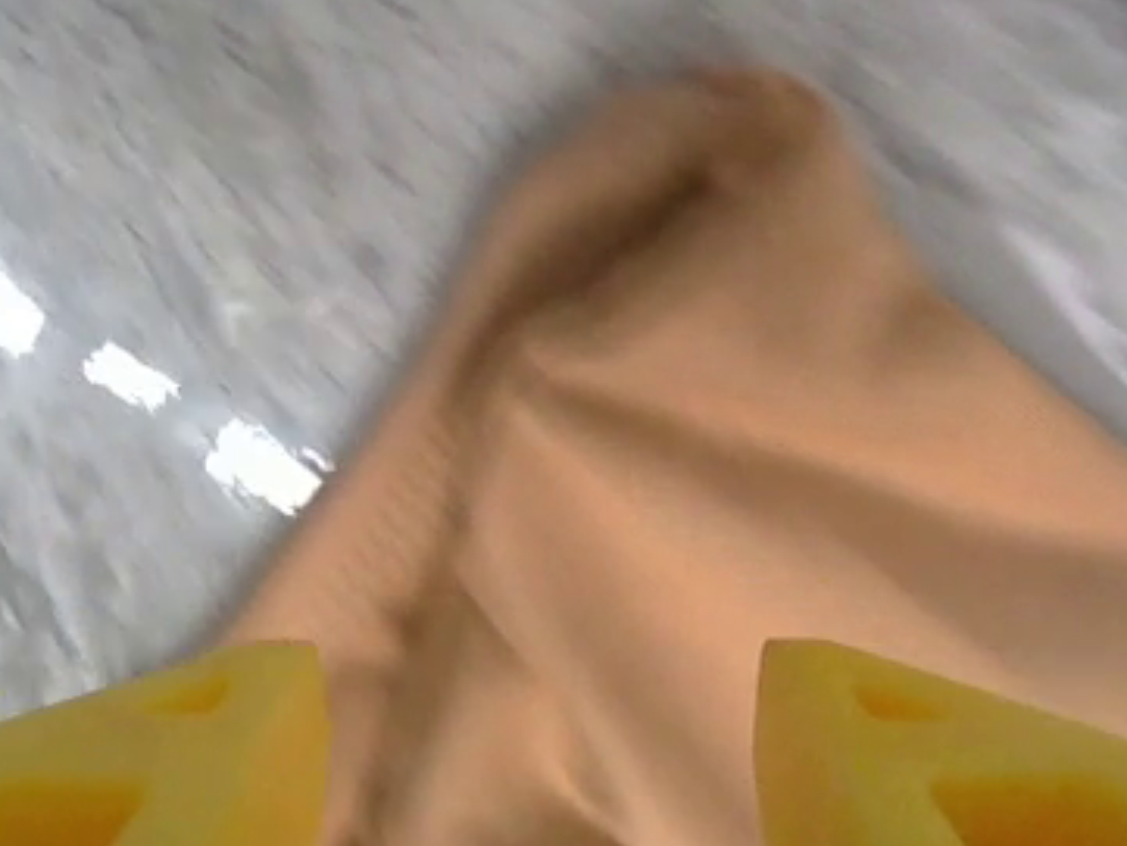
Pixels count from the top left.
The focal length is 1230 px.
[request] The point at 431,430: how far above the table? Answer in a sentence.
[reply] Its height is 0.0 inches.
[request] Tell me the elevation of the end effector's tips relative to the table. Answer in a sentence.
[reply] I'd estimate 1.9 inches.
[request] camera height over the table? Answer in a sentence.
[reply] It's 4.8 inches up.
